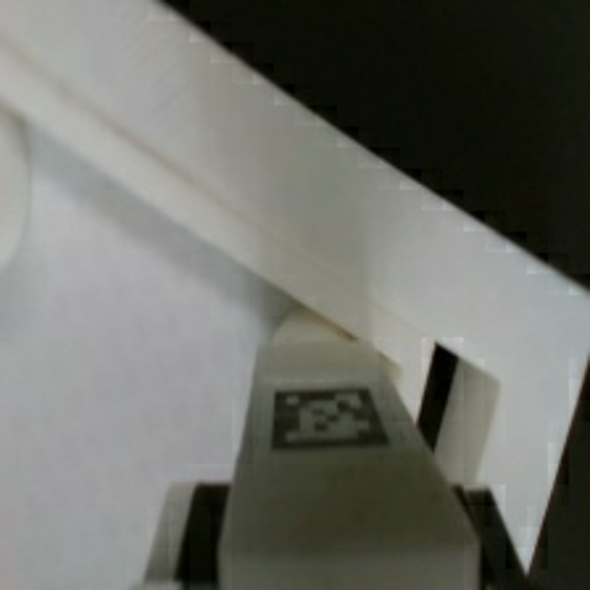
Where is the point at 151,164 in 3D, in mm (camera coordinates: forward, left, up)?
(112, 40, 19)

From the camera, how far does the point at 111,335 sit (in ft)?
0.47

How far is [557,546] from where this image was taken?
0.15 meters

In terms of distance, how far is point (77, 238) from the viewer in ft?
0.46

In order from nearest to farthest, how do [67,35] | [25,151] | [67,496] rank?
1. [67,35]
2. [25,151]
3. [67,496]

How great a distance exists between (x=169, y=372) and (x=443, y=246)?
0.305 ft

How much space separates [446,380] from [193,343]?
0.09m

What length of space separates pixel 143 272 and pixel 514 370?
0.12m

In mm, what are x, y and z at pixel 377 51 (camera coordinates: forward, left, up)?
(129, -24, 42)

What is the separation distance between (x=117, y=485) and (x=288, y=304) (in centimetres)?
7.4

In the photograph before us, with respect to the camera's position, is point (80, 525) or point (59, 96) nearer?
point (59, 96)

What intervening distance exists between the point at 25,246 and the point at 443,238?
5.32 inches

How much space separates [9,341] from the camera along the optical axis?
0.15m

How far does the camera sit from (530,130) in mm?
129

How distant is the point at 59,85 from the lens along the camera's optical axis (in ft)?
0.36

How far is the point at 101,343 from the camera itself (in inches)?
5.72

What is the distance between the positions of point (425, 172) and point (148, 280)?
0.09 m

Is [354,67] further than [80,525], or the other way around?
[80,525]

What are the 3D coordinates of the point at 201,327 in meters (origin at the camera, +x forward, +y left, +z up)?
(0.142, 0.033, -0.007)

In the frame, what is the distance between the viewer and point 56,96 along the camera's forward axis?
111 mm

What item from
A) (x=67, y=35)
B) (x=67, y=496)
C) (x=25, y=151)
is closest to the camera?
(x=67, y=35)

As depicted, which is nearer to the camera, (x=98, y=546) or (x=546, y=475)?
(x=546, y=475)

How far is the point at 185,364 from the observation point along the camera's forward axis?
0.14m
